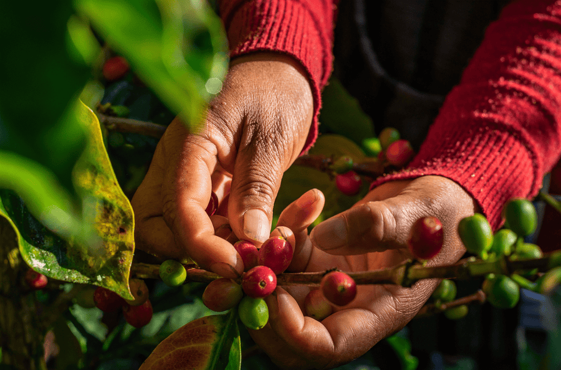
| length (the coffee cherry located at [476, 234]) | 15 mm |
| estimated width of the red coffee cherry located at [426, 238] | 12 mm |
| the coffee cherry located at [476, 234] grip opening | 11 mm |
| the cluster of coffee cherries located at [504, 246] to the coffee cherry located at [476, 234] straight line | 13 mm |
